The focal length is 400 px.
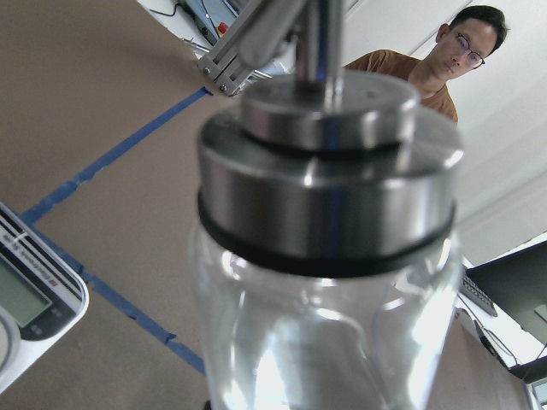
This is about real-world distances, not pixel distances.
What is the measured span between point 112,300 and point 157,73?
12.50 inches

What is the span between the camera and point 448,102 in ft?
4.97

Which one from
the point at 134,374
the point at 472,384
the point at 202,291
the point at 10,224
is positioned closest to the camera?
the point at 10,224

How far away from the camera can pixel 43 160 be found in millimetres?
302

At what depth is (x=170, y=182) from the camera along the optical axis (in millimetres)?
390

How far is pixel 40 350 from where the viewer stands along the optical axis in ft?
0.68

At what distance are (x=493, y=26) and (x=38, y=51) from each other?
1419mm

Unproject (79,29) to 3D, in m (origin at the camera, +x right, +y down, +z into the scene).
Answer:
(-0.213, -0.190, 0.430)

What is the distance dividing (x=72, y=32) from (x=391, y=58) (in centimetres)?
135.7

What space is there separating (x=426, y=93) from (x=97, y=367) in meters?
1.54

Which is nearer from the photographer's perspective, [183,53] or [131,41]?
[131,41]

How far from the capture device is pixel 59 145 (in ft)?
1.05

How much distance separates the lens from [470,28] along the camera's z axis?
133.0cm

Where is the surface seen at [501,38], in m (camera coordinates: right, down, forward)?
(0.770, -0.561, 1.338)

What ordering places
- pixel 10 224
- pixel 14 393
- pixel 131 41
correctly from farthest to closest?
pixel 131 41
pixel 10 224
pixel 14 393

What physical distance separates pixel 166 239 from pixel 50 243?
3.72 inches

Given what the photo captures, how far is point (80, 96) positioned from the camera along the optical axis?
371 millimetres

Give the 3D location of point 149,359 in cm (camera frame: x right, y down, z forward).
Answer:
(-8.6, 10.6, 27.0)

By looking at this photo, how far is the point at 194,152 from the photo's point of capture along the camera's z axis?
44.8 centimetres

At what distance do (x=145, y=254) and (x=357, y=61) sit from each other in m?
1.45

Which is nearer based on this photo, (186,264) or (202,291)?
(202,291)

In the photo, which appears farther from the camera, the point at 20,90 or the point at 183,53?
the point at 183,53

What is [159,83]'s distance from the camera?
0.48 m
